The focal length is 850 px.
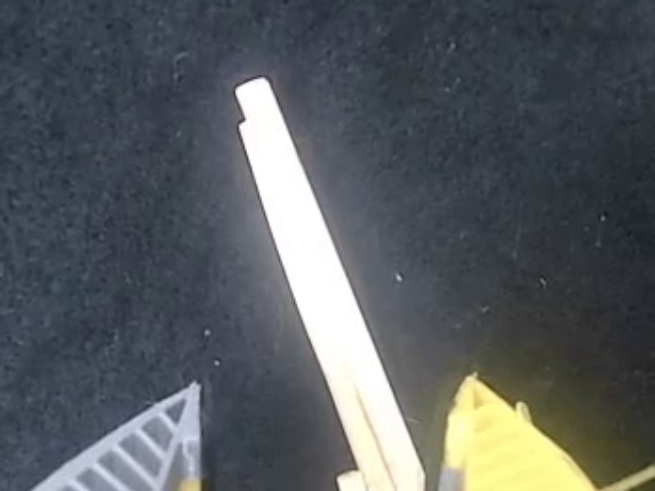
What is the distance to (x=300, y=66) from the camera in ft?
0.507

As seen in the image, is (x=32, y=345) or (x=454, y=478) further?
(x=32, y=345)

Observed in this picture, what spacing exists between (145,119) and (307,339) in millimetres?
49

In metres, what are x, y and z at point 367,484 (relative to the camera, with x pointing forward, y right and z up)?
(0.152, 0.007, -0.043)

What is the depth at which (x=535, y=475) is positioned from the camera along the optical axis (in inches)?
4.20

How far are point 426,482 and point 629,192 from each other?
0.212 feet

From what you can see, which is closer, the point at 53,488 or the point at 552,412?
the point at 53,488

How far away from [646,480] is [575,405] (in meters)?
0.020

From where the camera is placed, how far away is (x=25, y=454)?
0.151 meters

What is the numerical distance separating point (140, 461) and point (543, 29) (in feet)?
0.342

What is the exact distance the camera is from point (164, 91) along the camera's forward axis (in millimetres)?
153

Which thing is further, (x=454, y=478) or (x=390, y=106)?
(x=390, y=106)

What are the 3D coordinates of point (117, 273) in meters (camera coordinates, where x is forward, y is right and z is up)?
(0.152, -0.038, -0.005)

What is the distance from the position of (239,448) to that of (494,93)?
0.260 ft

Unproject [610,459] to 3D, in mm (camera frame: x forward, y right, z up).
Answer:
(159, 52, -40)

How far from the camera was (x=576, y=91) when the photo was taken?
0.158 metres

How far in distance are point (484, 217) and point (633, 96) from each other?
0.113ft

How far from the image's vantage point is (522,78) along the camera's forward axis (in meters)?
0.158

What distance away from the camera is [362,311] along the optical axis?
156 mm

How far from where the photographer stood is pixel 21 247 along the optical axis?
151 millimetres

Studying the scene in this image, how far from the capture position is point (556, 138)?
6.22 inches
